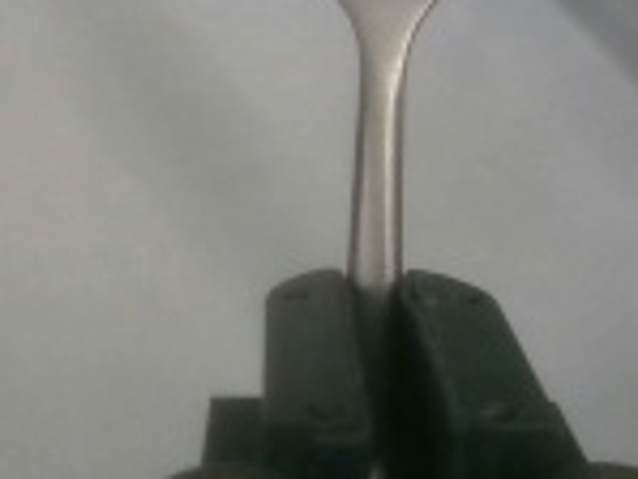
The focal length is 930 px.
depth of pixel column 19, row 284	0.184 meters.
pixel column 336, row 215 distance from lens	0.188 meters.
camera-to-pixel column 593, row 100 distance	0.195 meters.
